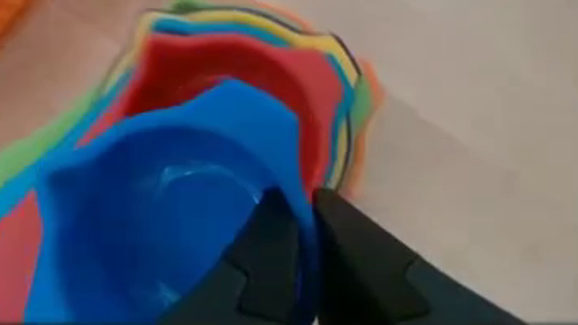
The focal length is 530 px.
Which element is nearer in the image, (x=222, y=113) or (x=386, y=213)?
(x=222, y=113)

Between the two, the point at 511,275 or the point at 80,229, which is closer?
the point at 80,229

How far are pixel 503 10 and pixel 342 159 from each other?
0.388ft

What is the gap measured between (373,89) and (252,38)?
0.287 feet

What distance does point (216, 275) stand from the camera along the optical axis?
0.068 metres

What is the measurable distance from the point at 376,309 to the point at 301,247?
0.020m

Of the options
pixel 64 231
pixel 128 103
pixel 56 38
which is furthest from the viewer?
pixel 56 38

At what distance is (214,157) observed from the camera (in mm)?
106

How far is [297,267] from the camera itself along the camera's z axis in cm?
7.4

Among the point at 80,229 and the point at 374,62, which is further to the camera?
the point at 374,62

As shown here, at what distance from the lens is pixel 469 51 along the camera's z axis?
0.742 feet

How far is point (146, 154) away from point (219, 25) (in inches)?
2.34

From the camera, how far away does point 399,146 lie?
224 mm

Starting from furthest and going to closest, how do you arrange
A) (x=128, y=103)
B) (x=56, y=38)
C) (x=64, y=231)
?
(x=56, y=38) → (x=128, y=103) → (x=64, y=231)

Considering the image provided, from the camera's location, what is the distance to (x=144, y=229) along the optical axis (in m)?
0.109

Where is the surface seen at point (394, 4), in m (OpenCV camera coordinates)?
(0.045, -0.067, 0.223)

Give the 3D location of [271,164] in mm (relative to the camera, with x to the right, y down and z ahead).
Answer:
(-3, 0, 100)

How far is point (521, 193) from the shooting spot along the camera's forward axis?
228mm

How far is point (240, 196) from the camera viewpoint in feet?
0.354

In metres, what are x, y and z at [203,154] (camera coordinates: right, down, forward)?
(-0.017, -0.002, 0.106)

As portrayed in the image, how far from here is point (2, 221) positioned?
0.149 meters

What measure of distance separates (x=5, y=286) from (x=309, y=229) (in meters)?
0.106

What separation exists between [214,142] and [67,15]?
0.146 m
